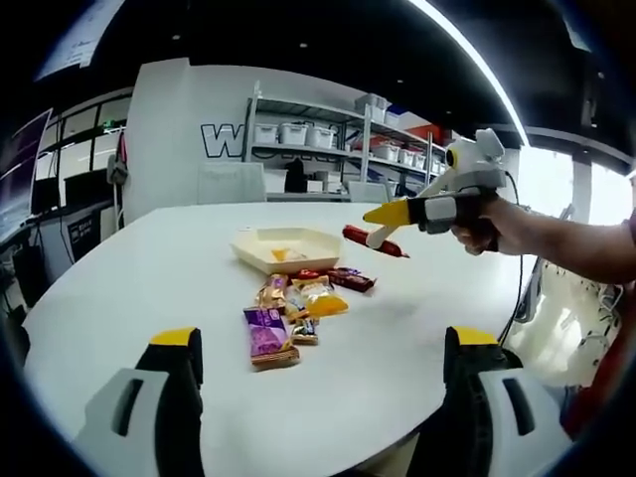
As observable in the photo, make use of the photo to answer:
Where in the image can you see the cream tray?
[286,248]

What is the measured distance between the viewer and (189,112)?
1.893 metres

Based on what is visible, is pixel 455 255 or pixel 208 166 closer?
pixel 455 255

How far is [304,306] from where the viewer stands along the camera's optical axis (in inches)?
9.26

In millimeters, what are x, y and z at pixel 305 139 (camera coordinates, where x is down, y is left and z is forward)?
(-1155, 198, 2276)

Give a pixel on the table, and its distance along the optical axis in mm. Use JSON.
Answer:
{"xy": [149, 278], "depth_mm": 255}

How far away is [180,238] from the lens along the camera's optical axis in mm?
455

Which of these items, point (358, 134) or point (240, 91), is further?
point (358, 134)

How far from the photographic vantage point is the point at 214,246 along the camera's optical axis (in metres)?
0.429

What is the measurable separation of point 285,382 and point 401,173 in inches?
156.79

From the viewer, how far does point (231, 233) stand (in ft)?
1.784

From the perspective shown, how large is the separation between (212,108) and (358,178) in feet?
7.819

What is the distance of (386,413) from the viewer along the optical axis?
112 millimetres

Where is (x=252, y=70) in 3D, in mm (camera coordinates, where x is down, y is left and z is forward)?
(-2373, 982, 2138)

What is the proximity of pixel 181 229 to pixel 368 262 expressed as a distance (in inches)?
21.76

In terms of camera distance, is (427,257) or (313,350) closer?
(313,350)

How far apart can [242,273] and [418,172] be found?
12.529ft

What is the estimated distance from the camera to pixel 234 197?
3.969 feet

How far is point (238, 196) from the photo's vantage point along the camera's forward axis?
4.008ft
